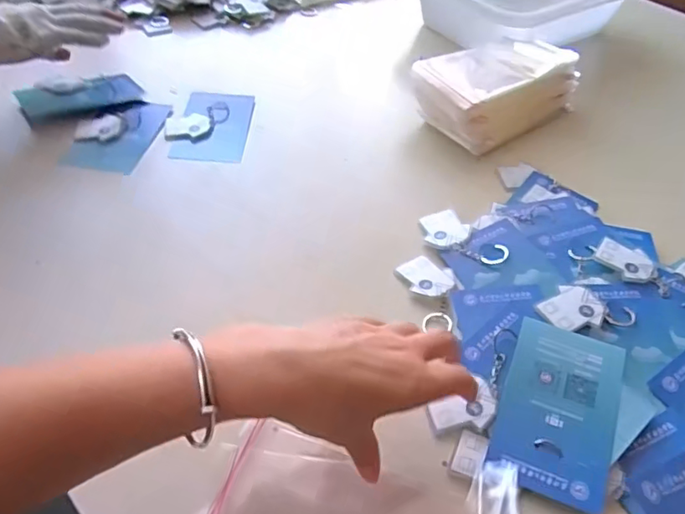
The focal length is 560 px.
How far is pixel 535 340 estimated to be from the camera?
0.45m

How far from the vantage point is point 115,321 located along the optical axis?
0.48 m

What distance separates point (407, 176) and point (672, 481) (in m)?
0.42

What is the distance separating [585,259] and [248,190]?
0.35 metres

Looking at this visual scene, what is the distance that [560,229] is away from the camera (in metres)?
0.55

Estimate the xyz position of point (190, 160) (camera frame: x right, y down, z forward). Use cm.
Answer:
(-17.1, -10.9, 63.0)

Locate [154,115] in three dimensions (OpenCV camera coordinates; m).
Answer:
(-0.226, -0.170, 0.672)

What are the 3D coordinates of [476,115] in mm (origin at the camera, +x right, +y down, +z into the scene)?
(155, -164, 649)

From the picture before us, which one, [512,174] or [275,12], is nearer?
[512,174]

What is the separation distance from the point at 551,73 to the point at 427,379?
52.9 centimetres

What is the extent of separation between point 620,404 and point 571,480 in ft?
0.24

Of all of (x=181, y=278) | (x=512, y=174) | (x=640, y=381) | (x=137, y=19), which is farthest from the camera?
(x=137, y=19)

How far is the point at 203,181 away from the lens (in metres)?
0.61

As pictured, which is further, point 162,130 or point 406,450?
point 162,130

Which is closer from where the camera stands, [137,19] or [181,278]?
[181,278]

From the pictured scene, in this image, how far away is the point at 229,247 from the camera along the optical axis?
57.9 cm

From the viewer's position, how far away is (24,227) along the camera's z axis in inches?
20.54

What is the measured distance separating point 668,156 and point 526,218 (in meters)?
0.54

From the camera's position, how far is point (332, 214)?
632mm

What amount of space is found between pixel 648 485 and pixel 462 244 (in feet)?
0.87

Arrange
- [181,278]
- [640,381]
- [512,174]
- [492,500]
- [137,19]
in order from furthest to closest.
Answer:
[137,19] → [512,174] → [181,278] → [640,381] → [492,500]

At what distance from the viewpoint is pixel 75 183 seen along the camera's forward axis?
0.58 metres

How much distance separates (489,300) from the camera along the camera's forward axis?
1.593 feet
